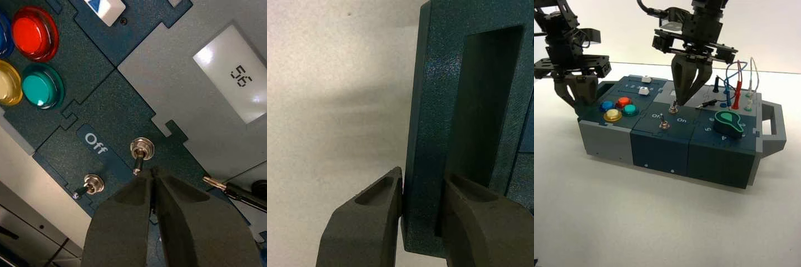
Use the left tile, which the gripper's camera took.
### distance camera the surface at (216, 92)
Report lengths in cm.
13.9cm

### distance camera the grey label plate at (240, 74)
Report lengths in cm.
13.1cm

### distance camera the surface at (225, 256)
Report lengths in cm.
6.9cm

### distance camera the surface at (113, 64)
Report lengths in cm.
15.0cm

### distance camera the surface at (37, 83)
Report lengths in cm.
16.0cm

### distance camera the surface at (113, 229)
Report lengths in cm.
7.1cm

